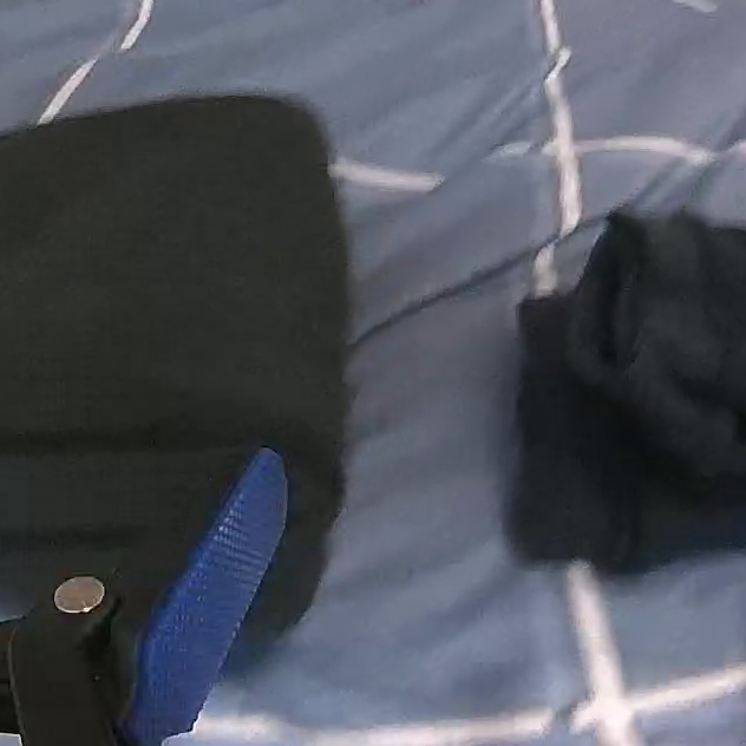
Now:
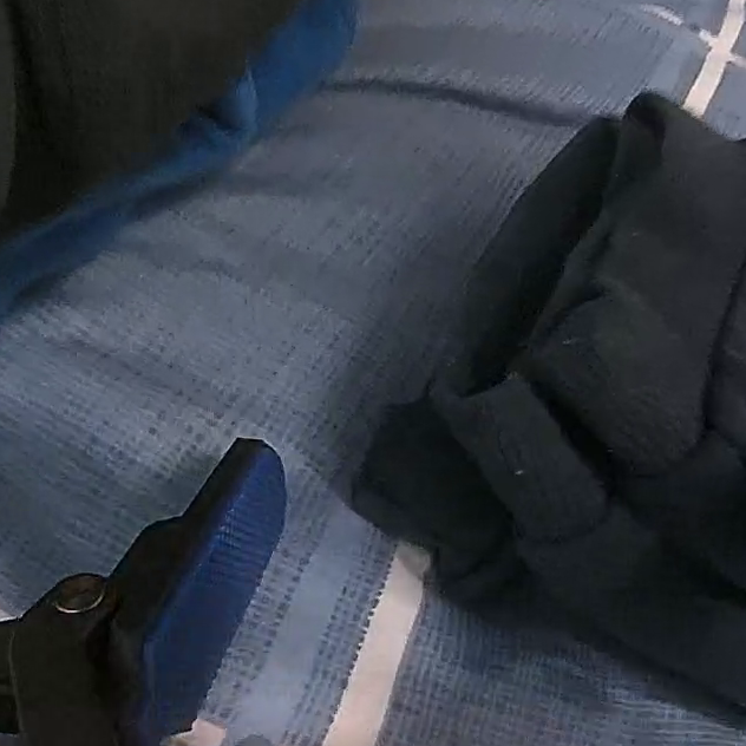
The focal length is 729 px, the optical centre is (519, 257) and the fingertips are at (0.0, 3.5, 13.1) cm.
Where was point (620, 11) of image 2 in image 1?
[486, 166]
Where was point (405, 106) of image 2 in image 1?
[405, 330]
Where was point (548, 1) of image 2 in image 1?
[438, 191]
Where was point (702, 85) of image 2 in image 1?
[568, 190]
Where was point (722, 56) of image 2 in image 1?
[569, 153]
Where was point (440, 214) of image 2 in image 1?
[473, 380]
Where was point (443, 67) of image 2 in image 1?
[410, 289]
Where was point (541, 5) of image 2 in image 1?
[435, 198]
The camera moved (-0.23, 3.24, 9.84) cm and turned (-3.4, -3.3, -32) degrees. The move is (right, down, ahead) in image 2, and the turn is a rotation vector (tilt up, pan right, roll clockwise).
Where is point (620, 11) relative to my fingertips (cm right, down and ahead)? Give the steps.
In image 1: (486, 166)
Lens distortion: too large to triangulate
Depth by eye ≈ 27.6 cm
Right of the camera ≈ 4.0 cm
Down from the camera ≈ -9.8 cm
From the fingertips = (right, down, depth) - fingertips = (4.0, -9.8, 27.6) - (0.0, 3.5, 13.1) = (4.0, -13.3, 14.5) cm
Is that point where the fingertips would close? no
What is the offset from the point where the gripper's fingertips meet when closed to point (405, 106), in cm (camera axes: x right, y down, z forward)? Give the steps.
In image 1: (405, 330)
Lens distortion: small
Without the rotation = (405, 330) rotated by (3.4, 3.3, 32) degrees = (436, 229)
Disparity in y = 229 - 106 = 123 px
Pixels from centre = 229 - 257 = -28 px
Depth = (focal length * move down - pixels from centre * move ahead) / disparity = (729 * 3.24 - (-28) * 9.84) / 123 = (2361.96 - (-275.52)) / 123 = 2637.48 / 123 = 21.4 cm
Right of the camera = (x - centre x) * depth / focal length = (405 - 519) * 21.4 / 729 = -3.3 cm
Down from the camera = (y - centre y) * depth / focal length = (106 - 257) * 21.4 / 729 = -4.4 cm
From the fingertips = (right, down, depth) - fingertips = (-3.3, -4.4, 21.4) - (0.0, 3.5, 13.1) = (-3.3, -7.9, 8.3) cm
Is that point where the fingertips would close? no
